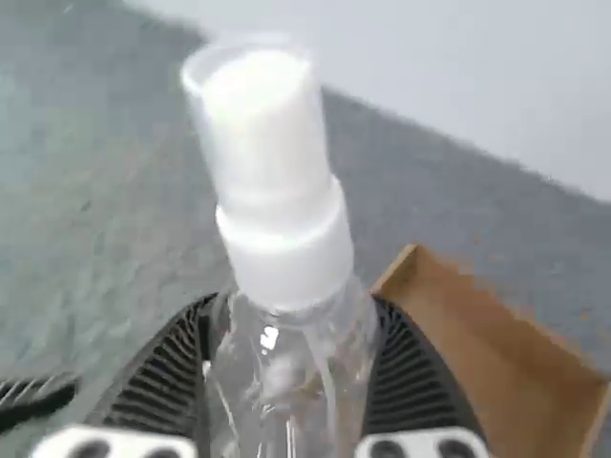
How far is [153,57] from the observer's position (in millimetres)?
538

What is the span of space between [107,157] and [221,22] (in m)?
0.264

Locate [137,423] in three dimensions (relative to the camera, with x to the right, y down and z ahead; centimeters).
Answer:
(-3.4, 3.7, 8.3)

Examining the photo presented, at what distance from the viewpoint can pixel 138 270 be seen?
0.359m

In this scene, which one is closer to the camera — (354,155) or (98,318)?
(98,318)

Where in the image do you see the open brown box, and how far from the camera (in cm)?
(492,349), 34.8 cm

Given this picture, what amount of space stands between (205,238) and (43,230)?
137mm

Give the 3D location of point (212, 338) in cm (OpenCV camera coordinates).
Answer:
(-2.7, 2.9, 11.6)

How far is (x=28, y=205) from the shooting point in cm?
38.8

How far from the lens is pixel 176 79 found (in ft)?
1.691

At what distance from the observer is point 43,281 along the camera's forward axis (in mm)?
341

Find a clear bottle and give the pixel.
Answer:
(283, 306)

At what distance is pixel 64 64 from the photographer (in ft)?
1.721

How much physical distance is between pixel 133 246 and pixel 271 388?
0.990 ft

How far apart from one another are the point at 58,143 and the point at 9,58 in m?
0.192

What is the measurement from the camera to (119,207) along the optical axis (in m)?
0.398

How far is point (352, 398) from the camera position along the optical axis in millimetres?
110

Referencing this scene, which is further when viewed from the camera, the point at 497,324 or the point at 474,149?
the point at 474,149
